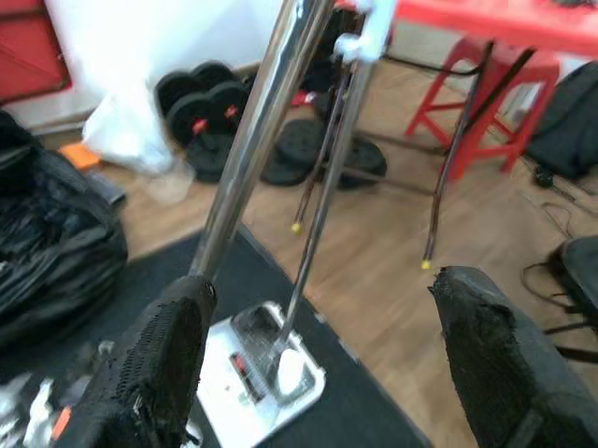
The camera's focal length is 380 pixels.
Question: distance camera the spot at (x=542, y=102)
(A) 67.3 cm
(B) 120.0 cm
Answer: B

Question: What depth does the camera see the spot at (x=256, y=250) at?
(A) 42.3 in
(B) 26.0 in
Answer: A

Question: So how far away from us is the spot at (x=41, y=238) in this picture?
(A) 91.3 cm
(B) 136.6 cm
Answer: A

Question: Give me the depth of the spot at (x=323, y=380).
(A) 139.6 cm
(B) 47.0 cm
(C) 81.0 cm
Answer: C

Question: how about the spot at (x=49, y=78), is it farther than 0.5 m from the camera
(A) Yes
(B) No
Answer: A

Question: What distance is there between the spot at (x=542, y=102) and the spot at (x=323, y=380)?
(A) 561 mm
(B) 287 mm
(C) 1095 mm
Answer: C

